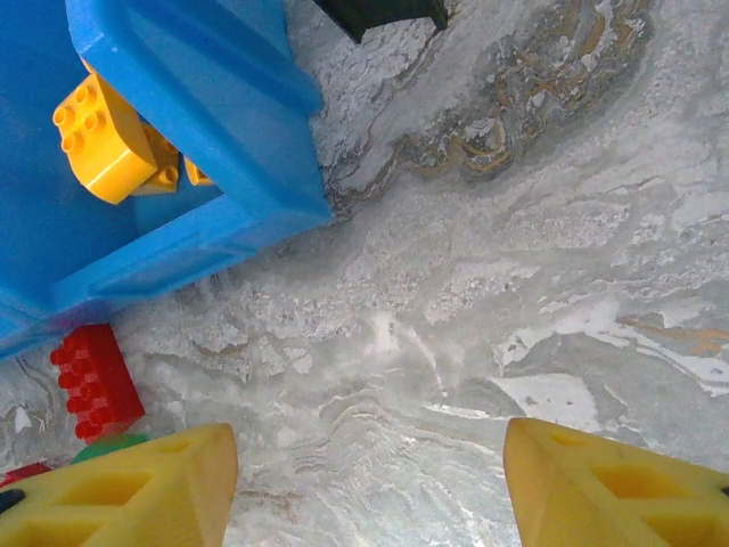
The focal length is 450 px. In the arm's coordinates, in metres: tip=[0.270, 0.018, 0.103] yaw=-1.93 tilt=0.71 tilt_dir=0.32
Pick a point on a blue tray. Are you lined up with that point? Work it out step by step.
Blue tray: pixel (206, 68)
Going straight down, the gripper lands at: (479, 382)
Offset right in the image ~ -0.061 m
Offset up in the image ~ 0.106 m
Image right, in the arm's axes = (cos(yaw), sin(yaw)) = (cos(-1.93), sin(-1.93)) = (-0.352, -0.936)
Image up, in the arm's axes = (-sin(yaw), cos(yaw)) = (0.936, -0.352)
Move = offset right * image right + offset up * image up = -0.061 * (-0.352, -0.936) + 0.106 * (0.936, -0.352) = (0.121, 0.020) m
Target = tip + move = (0.270, 0.018) + (0.121, 0.020) = (0.391, 0.038) m
Distance to move = sqrt(0.121**2 + 0.020**2) = 0.123 m
Lined up (within 0.02 m)? 0.123 >= 0.02, so no
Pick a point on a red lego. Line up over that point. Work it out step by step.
Red lego: pixel (105, 403)
Going straight down, the gripper lands at: (479, 382)
Offset right in the image ~ -0.206 m
Offset up in the image ~ -0.020 m
Image right, in the arm's axes = (cos(yaw), sin(yaw)) = (cos(-1.93), sin(-1.93)) = (-0.352, -0.936)
Image up, in the arm's axes = (-sin(yaw), cos(yaw)) = (0.936, -0.352)
Move = offset right * image right + offset up * image up = -0.206 * (-0.352, -0.936) + (-0.020) * (0.936, -0.352) = (0.054, 0.200) m
Target = tip + move = (0.270, 0.018) + (0.054, 0.200) = (0.324, 0.218) m
Distance to move = sqrt(0.054**2 + 0.200**2) = 0.207 m
Lined up to begin with (within 0.02 m)? 0.207 >= 0.02, so no
